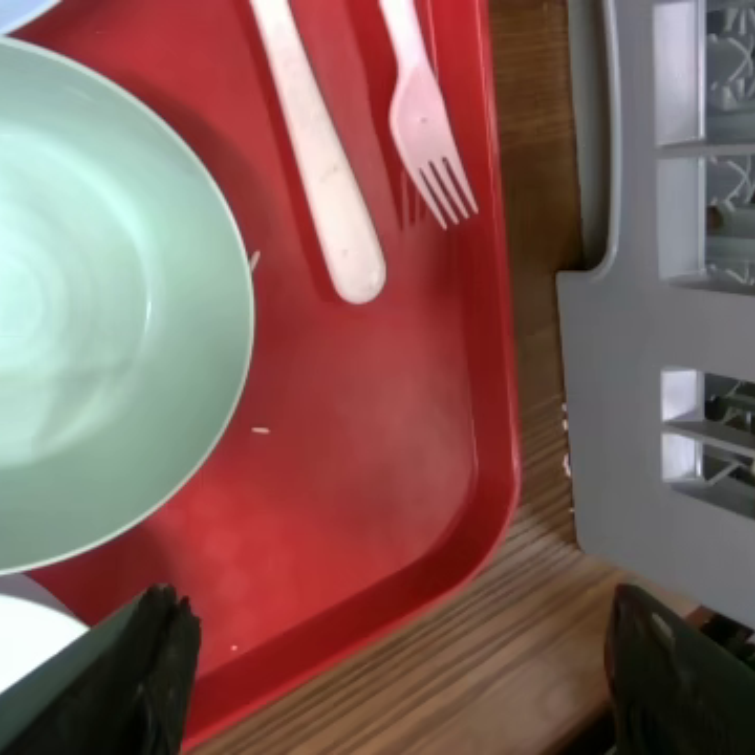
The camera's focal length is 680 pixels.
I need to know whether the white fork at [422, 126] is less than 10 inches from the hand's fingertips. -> Yes.
